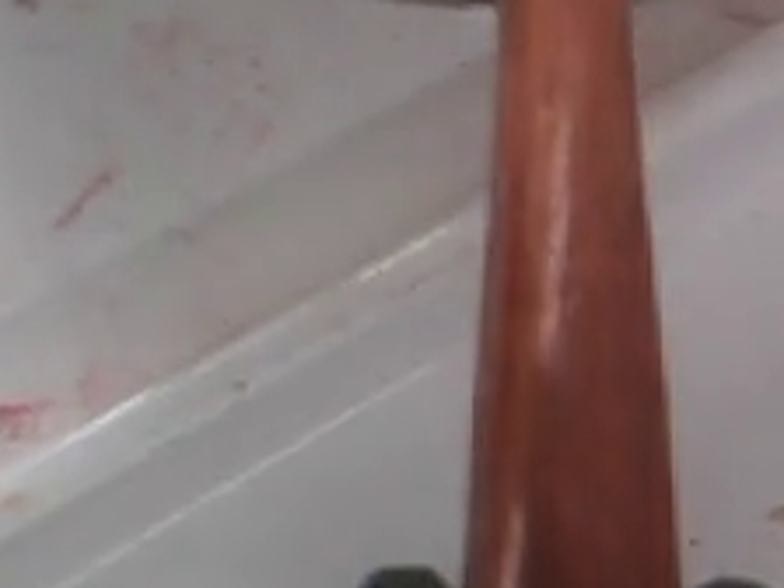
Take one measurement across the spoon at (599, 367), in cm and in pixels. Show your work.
Actual size: about 1.2 cm
Opposite edges: (482, 366), (664, 368)
Size in the image = sqrt((664 - 482)^2 + (368 - 366)^2) = 182 px
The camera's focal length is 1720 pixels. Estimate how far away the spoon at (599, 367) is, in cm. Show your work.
Distance = focal length * actual size / size in the image = 1720 * 1.2 / 182 = 11.3 cm
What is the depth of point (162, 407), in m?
0.208
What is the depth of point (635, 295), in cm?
11.2
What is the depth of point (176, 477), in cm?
21.1
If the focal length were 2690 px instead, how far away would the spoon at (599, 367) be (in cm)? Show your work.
Distance = focal length * actual size / size in the image = 2690 * 1.2 / 182 = 17.7 cm
